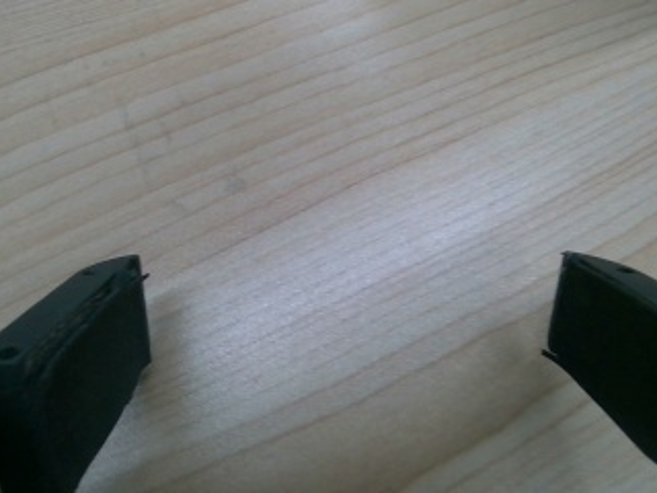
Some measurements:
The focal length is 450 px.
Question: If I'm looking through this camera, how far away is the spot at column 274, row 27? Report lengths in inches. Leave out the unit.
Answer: 5.5

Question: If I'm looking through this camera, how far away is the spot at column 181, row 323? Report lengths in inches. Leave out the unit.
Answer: 4.1

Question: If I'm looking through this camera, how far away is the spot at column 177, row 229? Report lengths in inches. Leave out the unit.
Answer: 4.4

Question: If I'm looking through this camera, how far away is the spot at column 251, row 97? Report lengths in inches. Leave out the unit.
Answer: 5.1

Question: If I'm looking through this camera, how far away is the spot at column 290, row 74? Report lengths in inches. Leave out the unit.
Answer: 5.2

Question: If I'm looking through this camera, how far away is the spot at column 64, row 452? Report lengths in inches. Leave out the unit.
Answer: 2.4

